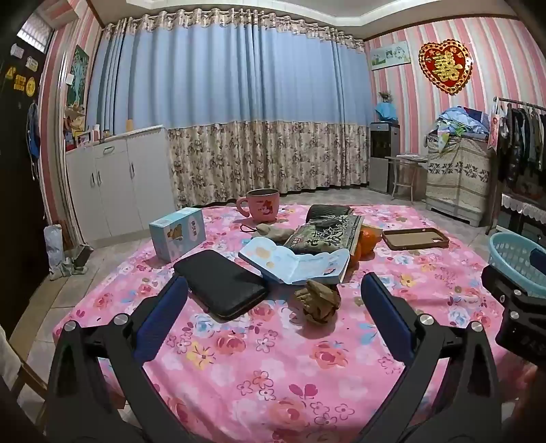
range delta the point at (321,102) minus the point at (430,266) (m) ... 2.26
distance camera to the point at (416,320) (m) ... 0.06
camera-to-point at (149,212) distance (m) ... 1.58
further back: the point at (203,45) or the point at (147,160) ... point at (203,45)
